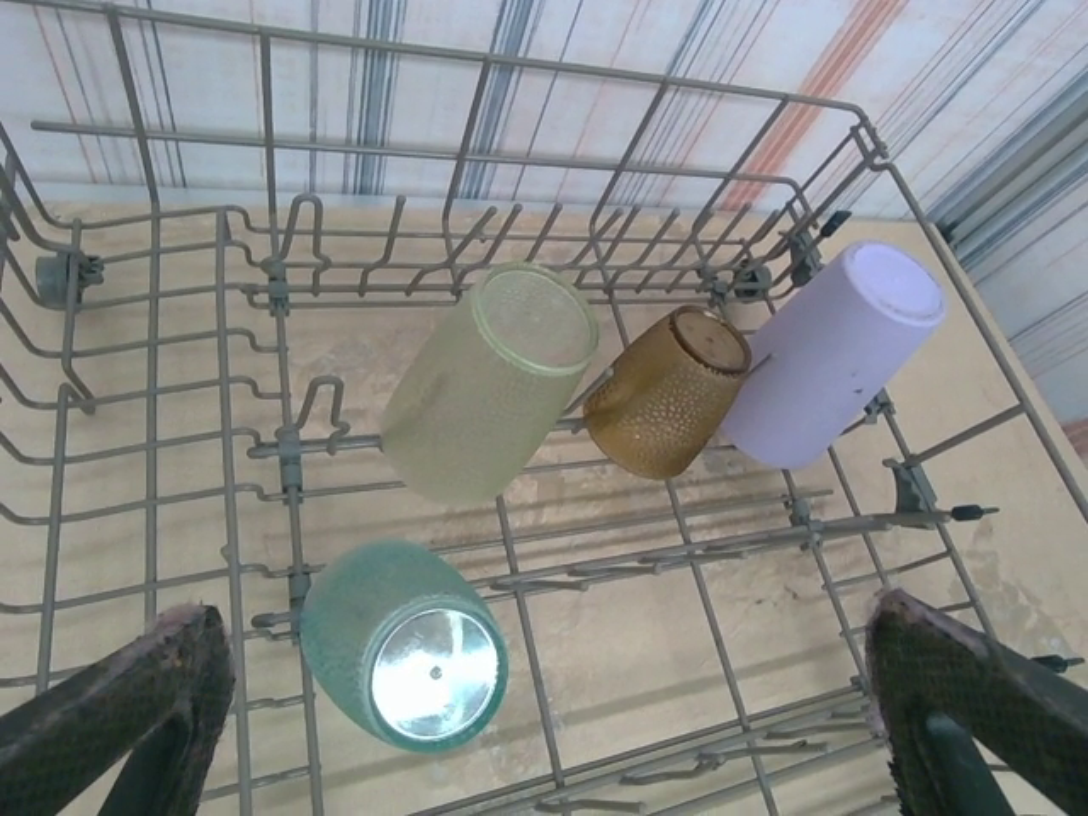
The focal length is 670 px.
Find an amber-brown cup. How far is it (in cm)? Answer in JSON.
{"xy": [674, 383], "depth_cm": 33.7}
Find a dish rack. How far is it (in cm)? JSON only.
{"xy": [281, 476], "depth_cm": 33.7}
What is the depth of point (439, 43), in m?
0.42
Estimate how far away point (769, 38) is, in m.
0.48
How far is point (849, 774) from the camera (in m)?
0.39
